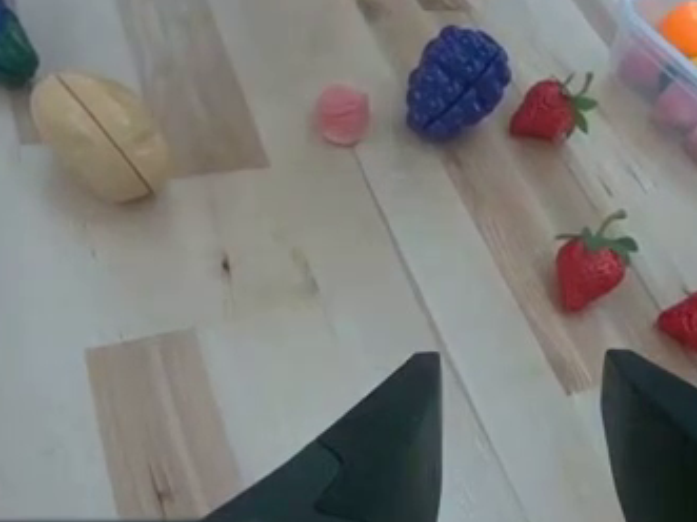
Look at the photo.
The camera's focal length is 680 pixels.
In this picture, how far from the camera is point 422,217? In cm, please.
About 33.2 cm.
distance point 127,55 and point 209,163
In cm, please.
Estimated: 7.7 cm.
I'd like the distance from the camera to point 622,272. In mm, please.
The depth is 304 mm.
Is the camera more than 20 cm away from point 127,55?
Yes
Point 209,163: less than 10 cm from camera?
No
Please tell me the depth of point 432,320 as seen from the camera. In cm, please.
29.8 cm, roughly.
